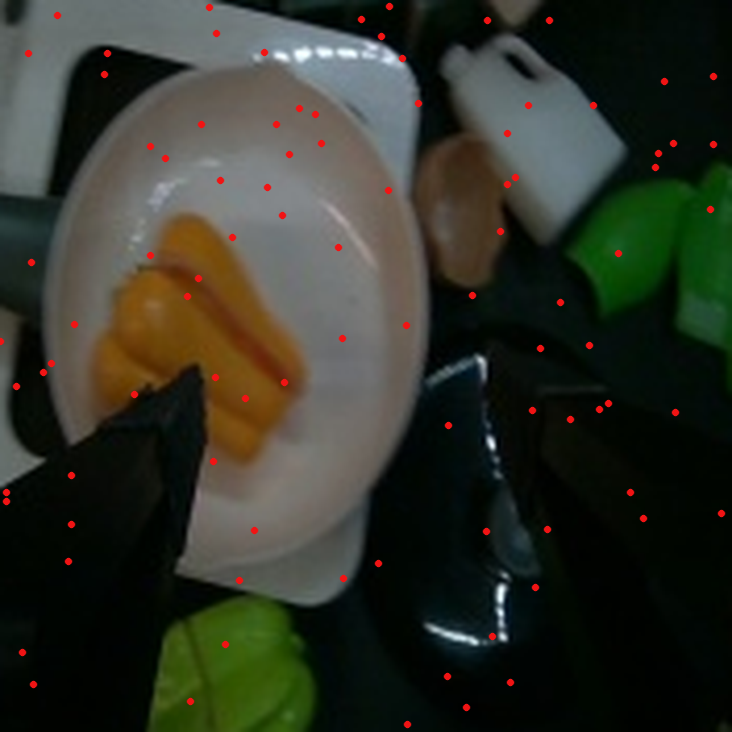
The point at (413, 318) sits 21.0 centimeters from the camera.
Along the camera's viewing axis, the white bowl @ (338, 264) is 23.1 centimeters out.
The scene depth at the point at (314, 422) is 22.7 centimeters.
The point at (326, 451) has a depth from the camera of 22.3 centimeters.
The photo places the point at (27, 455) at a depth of 22.1 centimeters.
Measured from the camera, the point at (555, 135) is 25.1 centimeters away.
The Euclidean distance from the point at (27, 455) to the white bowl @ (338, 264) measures 12.0 centimeters.
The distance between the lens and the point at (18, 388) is 22.5 centimeters.
